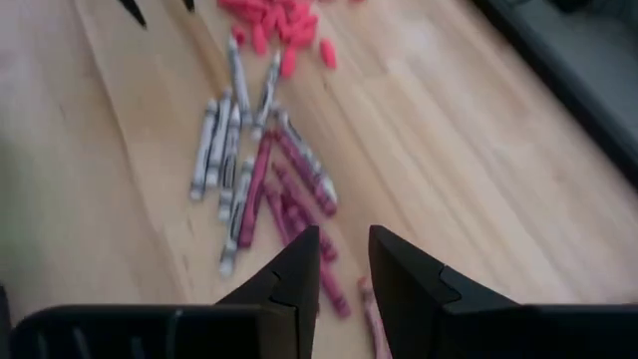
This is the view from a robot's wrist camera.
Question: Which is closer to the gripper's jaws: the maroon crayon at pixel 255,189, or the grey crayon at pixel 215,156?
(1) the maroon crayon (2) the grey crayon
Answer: 1

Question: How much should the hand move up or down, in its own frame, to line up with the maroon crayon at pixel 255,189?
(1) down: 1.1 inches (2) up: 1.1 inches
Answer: 1

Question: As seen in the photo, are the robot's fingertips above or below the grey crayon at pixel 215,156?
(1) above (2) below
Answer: 2

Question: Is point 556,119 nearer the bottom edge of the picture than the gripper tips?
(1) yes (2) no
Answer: 2

